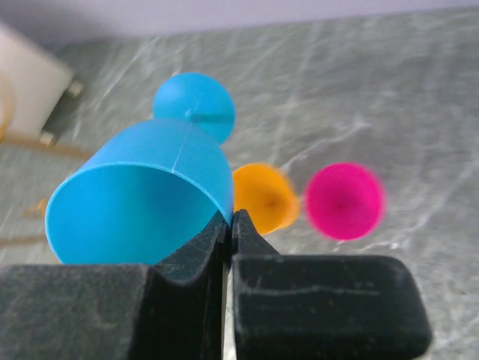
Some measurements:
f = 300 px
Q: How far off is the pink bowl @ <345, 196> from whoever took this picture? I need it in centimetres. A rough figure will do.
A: About 34 centimetres
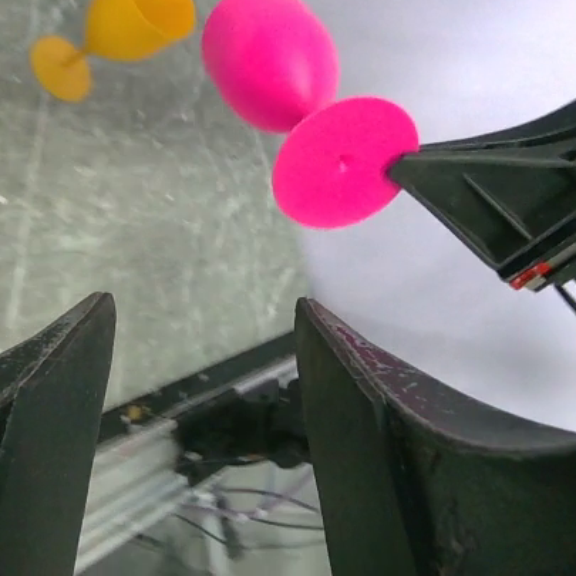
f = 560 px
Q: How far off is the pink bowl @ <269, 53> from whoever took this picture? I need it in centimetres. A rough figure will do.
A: About 32 centimetres
